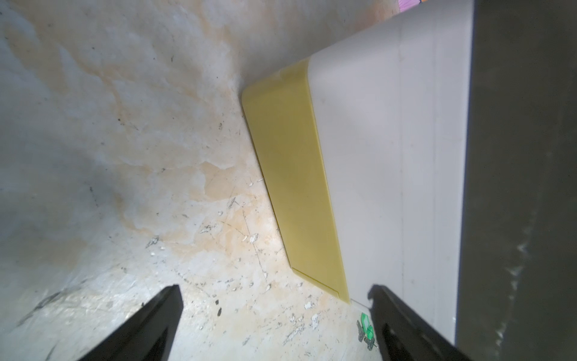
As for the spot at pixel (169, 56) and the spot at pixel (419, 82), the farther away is the spot at pixel (169, 56).
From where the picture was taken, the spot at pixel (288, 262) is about 23.1 cm away.
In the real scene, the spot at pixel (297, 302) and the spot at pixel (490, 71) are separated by 25.5 cm, point to point.
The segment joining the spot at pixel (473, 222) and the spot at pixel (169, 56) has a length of 19.5 cm.
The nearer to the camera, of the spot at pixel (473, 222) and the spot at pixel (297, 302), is the spot at pixel (473, 222).
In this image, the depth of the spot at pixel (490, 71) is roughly 6.9 cm.
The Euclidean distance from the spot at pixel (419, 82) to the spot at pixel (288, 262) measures 20.0 cm.
